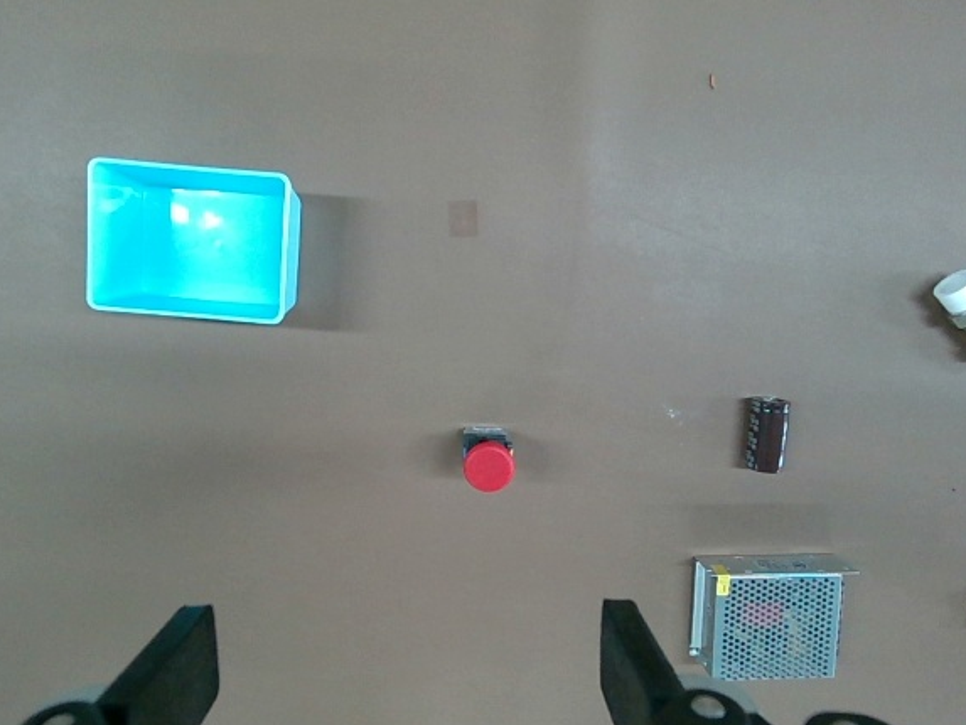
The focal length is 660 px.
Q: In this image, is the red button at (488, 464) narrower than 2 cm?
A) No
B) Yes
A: A) No
